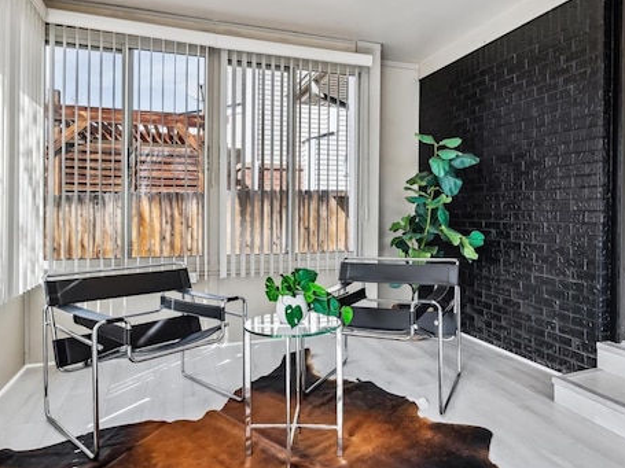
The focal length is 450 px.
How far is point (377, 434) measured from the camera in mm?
2350

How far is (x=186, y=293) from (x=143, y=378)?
0.68 meters

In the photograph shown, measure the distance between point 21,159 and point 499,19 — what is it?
12.2 feet

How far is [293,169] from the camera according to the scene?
4155mm

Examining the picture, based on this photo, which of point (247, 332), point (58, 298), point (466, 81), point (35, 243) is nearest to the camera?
point (247, 332)

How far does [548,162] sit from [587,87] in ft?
1.82

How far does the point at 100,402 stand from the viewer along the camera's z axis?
283 cm

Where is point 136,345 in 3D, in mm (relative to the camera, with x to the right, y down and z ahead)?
(-981, 621, 2623)

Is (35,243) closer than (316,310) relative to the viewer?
No

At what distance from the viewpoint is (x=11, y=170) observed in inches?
115

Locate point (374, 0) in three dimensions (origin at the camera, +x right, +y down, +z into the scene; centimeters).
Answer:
(49, -182, 349)

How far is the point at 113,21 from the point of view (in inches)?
138

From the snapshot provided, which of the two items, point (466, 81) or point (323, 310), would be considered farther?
point (466, 81)

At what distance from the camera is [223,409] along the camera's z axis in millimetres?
2683

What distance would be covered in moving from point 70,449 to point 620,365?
303 cm

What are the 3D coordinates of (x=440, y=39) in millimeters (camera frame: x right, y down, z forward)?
(1204, -1836, 4176)

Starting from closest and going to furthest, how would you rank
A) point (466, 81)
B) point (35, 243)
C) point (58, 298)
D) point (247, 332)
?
1. point (247, 332)
2. point (58, 298)
3. point (35, 243)
4. point (466, 81)

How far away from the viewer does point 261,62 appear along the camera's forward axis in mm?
4019

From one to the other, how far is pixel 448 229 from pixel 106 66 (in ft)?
10.00

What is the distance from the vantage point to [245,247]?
13.3 ft

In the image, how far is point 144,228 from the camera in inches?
148

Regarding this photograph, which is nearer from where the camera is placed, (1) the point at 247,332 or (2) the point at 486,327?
(1) the point at 247,332

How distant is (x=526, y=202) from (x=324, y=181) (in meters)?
1.79
